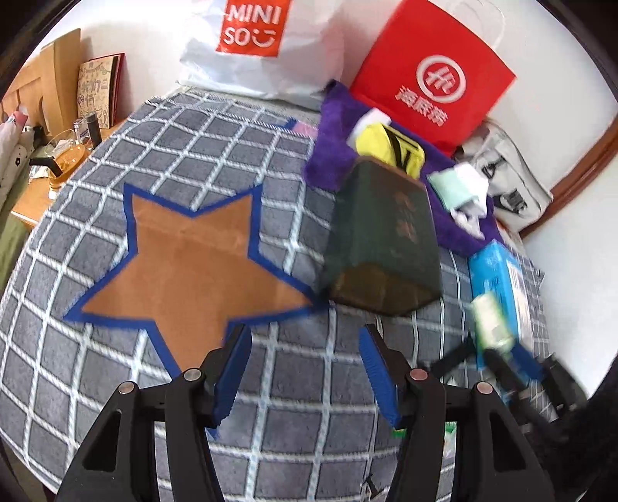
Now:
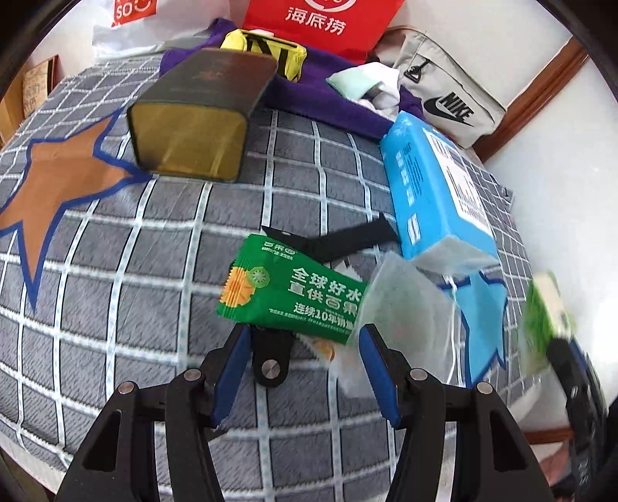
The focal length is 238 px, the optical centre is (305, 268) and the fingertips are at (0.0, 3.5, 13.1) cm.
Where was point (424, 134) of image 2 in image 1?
[507, 268]
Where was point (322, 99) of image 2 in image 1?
[444, 226]
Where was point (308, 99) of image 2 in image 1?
[435, 225]
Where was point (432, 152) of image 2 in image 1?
[511, 288]
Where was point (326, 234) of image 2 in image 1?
[443, 357]
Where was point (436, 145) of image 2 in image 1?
[513, 277]
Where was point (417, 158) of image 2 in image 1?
[502, 295]
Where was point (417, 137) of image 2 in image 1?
[504, 273]
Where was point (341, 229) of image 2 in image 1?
[449, 351]
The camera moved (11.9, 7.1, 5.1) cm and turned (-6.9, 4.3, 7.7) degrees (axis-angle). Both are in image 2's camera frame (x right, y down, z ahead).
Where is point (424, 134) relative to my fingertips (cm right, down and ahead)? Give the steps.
Same point in image 1: (507, 268)
Lens distortion: too large to triangulate
Estimated depth ≈ 18.5 cm
Right of the camera ≈ 11.7 cm
Down from the camera ≈ -13.1 cm
Offset = (right, down, depth) − fingertips = (11.7, -13.1, 18.5) − (0.0, 3.5, 13.1) = (11.7, -16.6, 5.4) cm
Is that point where the fingertips would close? no
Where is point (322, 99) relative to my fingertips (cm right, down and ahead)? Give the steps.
Same point in image 1: (444, 226)
Lens distortion: too large to triangulate
Estimated depth ≈ 19.5 cm
Right of the camera ≈ 1.7 cm
Down from the camera ≈ -17.1 cm
Offset = (right, down, depth) − fingertips = (1.7, -17.1, 19.5) − (0.0, 3.5, 13.1) = (1.7, -20.6, 6.4) cm
Is that point where the fingertips would close? no
